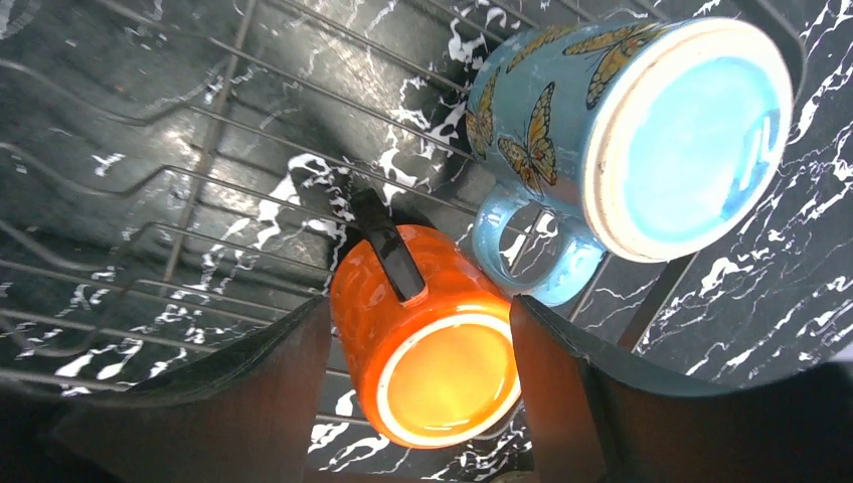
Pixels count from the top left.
Q: In this gripper-camera shot, is the dish rack at <57, 334> positioned more than 500 millimeters from the fingertips, measured point to point? Yes or no?
A: no
Q: With respect to the dish rack at <57, 334>, is the small orange cup at <418, 306> on the right or the left as seen in the photo?
A: right
Q: In this wrist-camera image, is the blue mug at <629, 115> closer to the camera than the dish rack at <57, 334> or farther from it?
A: closer
Q: in the picture, is the blue mug at <629, 115> down or up relative to the small orange cup at <418, 306>?
A: up
